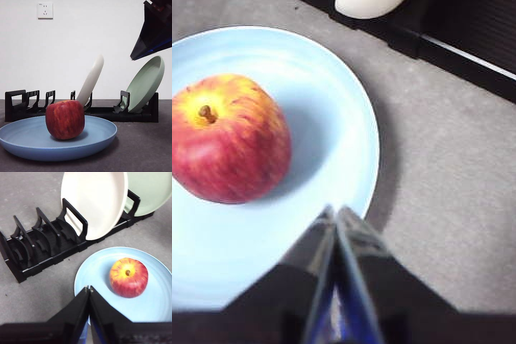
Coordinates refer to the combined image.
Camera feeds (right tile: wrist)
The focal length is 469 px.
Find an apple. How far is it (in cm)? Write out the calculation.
Pixel: (223, 137)
Edge pixels: (185, 88), (265, 194)
Span in the image = sqrt((265 - 185)**2 + (194 - 88)**2) = 133 px
Real span ~ 7.5 cm
Depth = focal length * real span / span in the image = 469 * 7.5 / 133 = 26.4 cm
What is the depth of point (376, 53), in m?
0.340
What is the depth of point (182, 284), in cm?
27.3
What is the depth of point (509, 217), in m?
0.272
